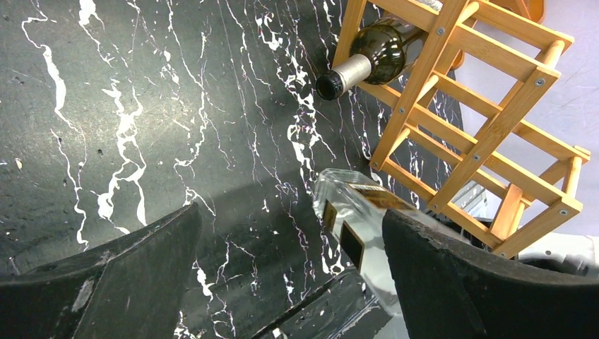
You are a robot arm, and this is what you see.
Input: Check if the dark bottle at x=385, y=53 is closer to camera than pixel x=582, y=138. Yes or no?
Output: yes
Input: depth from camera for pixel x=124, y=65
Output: approximately 26.3 cm
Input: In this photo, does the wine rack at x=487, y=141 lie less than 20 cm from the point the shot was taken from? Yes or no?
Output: no
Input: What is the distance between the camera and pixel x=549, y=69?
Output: approximately 27.7 cm
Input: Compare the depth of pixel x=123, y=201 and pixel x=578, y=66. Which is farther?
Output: pixel x=578, y=66
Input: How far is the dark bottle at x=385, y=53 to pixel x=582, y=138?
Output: approximately 56.0 cm
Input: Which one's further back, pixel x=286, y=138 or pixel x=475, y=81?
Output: pixel x=475, y=81
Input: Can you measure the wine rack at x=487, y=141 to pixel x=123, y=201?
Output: approximately 37.7 cm
